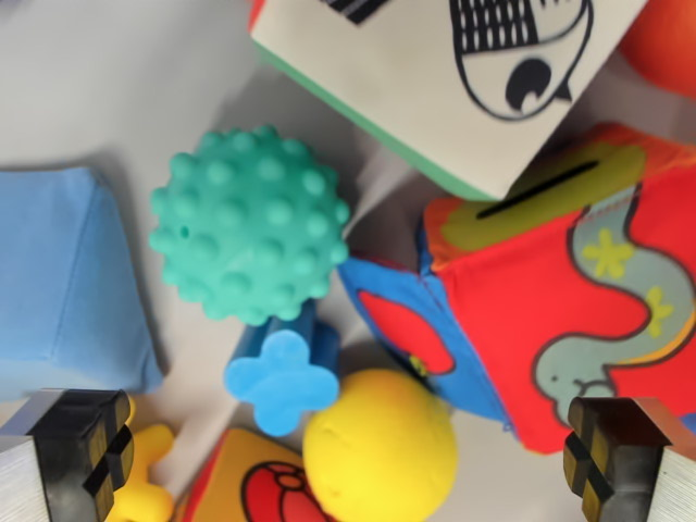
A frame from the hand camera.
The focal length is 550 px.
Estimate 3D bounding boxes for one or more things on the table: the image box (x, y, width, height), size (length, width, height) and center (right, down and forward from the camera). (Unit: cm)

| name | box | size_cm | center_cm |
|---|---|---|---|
| teal spiky ball | [150, 126, 199, 199] | [6.0, 6.0, 6.4] | [-3.1, -1.5, 19.6] |

